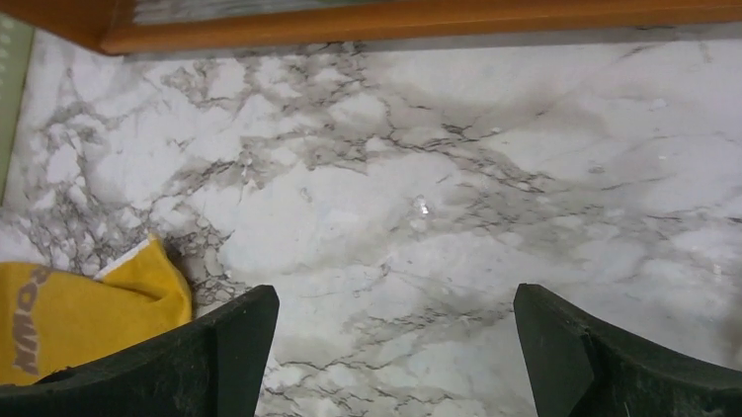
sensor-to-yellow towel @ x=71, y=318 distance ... 0.378 meters.
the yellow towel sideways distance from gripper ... Left 0.300 meters.
